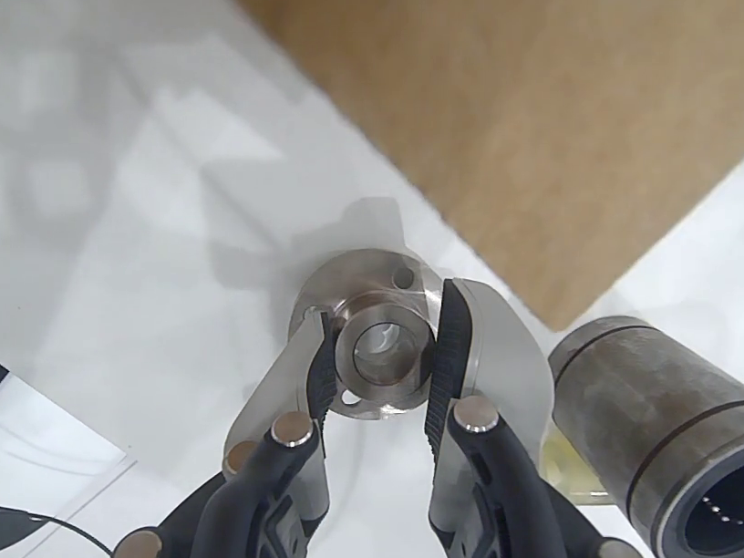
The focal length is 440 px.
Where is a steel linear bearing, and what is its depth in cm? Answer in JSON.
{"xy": [679, 437], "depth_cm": 10.9}
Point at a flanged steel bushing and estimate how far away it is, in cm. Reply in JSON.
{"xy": [370, 290], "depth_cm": 11.8}
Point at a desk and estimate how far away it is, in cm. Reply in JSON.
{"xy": [79, 172], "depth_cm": 12.6}
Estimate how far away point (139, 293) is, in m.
0.141
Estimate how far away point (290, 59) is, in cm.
12.3
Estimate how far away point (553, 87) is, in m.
0.134
